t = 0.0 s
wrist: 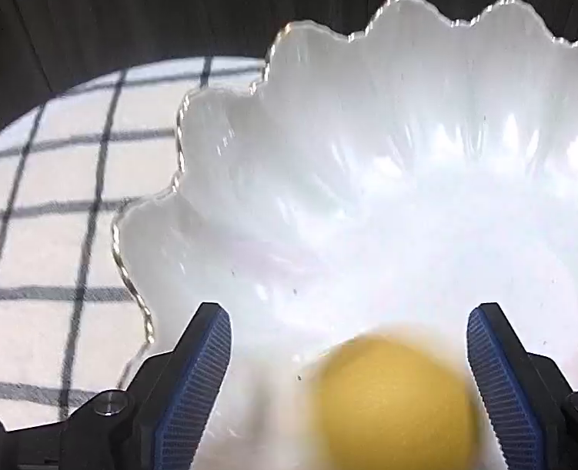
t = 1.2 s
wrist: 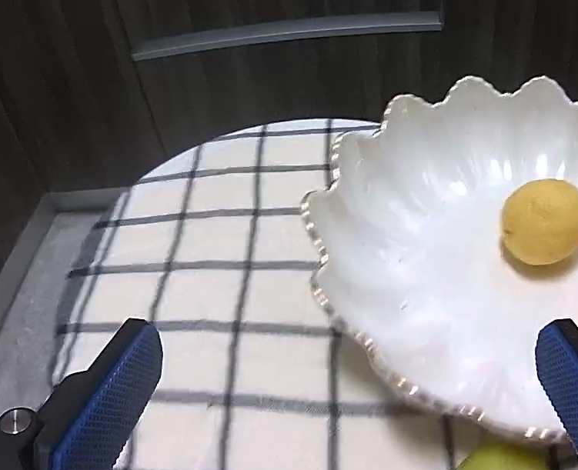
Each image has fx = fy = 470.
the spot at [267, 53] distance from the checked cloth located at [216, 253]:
58.0cm
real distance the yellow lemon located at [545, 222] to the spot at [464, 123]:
11.6cm
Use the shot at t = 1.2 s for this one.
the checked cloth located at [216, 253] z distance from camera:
35.0cm
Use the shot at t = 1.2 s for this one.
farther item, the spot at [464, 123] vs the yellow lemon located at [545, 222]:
The spot at [464, 123]
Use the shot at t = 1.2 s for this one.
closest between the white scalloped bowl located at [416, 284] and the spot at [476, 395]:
The spot at [476, 395]
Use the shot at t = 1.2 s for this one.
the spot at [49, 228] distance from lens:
115.5cm
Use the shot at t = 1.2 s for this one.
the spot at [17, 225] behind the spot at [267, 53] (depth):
19.9cm
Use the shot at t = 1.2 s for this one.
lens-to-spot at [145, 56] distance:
83.7cm
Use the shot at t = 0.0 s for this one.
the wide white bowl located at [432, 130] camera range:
23.5cm
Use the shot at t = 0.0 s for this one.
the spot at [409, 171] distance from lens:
23.1cm
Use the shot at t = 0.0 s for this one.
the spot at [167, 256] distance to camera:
16.3cm
